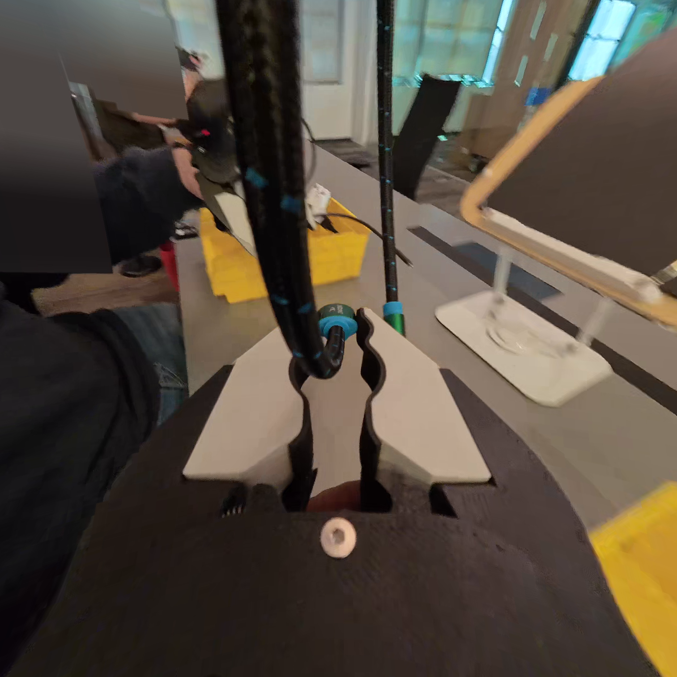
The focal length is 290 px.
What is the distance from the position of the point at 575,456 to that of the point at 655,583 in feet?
0.372

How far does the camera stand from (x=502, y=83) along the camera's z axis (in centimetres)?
313.3

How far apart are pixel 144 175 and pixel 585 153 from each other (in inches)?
22.10

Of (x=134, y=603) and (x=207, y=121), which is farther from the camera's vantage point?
(x=207, y=121)

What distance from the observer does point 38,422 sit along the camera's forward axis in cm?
23.4

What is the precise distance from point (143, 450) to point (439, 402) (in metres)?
0.075

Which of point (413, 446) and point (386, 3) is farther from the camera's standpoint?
point (386, 3)

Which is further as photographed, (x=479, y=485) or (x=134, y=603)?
(x=479, y=485)

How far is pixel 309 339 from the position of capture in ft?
0.209

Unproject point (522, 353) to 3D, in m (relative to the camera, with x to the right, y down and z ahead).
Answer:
(0.281, 0.022, 0.446)

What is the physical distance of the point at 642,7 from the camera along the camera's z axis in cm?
352.8

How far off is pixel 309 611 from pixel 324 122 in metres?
5.912

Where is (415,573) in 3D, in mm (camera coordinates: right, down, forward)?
(12, 37, 46)

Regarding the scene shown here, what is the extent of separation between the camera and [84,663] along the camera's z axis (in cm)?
3.7

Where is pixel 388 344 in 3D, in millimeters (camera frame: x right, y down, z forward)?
(18, 2, 105)

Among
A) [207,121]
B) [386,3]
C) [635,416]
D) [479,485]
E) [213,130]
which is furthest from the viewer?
[635,416]

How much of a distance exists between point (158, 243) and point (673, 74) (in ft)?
2.307

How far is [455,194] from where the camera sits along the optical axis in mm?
3157

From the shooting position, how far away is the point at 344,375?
1.364ft

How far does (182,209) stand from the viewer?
1.385 ft

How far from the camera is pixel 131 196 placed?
1.288ft

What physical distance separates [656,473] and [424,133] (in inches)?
52.45

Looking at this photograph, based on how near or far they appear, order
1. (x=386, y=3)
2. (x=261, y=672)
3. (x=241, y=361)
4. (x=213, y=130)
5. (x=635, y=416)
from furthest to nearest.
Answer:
(x=635, y=416) → (x=213, y=130) → (x=386, y=3) → (x=241, y=361) → (x=261, y=672)
